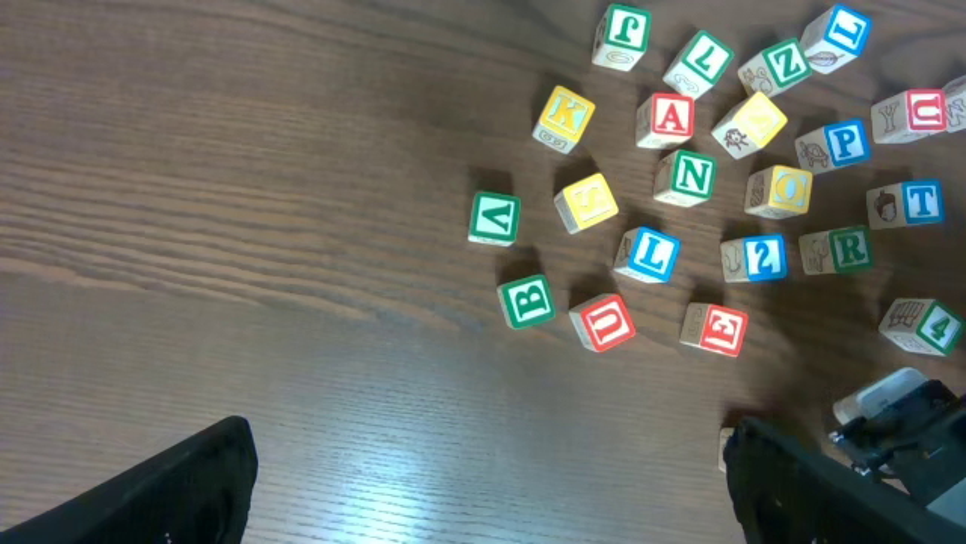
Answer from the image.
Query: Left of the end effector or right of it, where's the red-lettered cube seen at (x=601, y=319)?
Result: right
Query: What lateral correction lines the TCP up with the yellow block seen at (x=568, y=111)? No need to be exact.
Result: 2 inches to the right
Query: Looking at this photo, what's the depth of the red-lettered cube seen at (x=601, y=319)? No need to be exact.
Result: 13 inches
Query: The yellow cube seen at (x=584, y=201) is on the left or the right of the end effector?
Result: right
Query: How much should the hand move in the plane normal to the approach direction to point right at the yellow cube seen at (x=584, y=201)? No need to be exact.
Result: 3 inches to the right, 1 inch down
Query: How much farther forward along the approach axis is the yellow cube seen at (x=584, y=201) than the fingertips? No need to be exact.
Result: 10 inches
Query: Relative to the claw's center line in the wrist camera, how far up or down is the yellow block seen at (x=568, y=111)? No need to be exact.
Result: 1 inch up
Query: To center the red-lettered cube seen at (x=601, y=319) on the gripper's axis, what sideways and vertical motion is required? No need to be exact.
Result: 3 inches to the right, 4 inches down
